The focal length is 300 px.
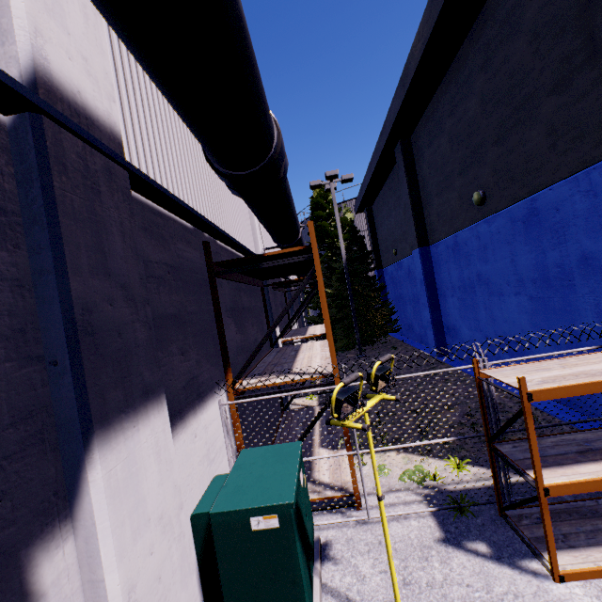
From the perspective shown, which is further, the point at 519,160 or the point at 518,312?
the point at 518,312

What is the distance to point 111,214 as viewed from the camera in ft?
8.36

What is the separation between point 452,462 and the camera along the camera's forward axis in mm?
5590

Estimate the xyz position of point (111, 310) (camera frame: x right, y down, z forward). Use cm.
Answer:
(-148, 8, 235)

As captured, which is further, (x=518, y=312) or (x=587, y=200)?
(x=518, y=312)

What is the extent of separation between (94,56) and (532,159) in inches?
325

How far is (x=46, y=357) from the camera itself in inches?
77.2

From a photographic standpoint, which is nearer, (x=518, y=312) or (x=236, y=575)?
(x=236, y=575)

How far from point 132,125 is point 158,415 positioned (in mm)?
3281

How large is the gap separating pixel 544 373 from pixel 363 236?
15.8 meters

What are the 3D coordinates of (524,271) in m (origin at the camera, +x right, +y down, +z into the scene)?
(5.72, -0.76, 7.71)

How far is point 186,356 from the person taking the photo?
3.91 meters

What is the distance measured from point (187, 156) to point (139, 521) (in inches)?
202

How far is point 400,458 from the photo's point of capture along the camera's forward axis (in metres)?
6.21

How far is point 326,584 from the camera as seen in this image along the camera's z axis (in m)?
3.74

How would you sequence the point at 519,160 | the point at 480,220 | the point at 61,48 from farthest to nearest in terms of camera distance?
the point at 480,220, the point at 519,160, the point at 61,48

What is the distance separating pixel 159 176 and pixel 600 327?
324 inches

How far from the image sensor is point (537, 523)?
4.00 m

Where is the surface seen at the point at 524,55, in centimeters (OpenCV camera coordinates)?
(486, -535, 655)

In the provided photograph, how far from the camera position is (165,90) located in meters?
2.75

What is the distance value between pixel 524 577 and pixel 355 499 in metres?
2.24

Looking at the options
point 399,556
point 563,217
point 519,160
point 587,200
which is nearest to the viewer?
point 399,556

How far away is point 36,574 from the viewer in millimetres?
1690
